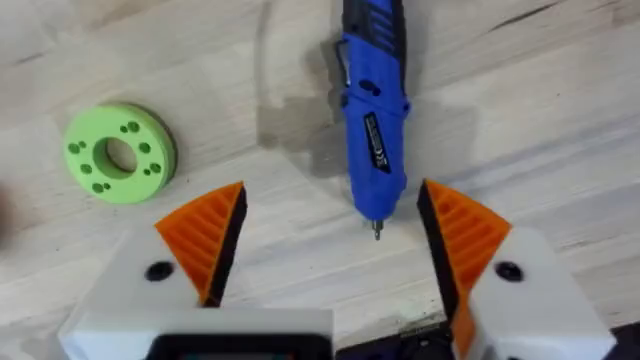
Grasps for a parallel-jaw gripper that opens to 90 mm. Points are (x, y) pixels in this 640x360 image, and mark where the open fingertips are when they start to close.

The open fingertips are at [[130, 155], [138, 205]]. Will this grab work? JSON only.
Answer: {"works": true}

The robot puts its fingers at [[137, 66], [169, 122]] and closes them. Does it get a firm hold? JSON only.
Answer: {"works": false, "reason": "finger_hits_object"}

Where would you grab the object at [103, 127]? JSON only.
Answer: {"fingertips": [[85, 97], [123, 148]]}

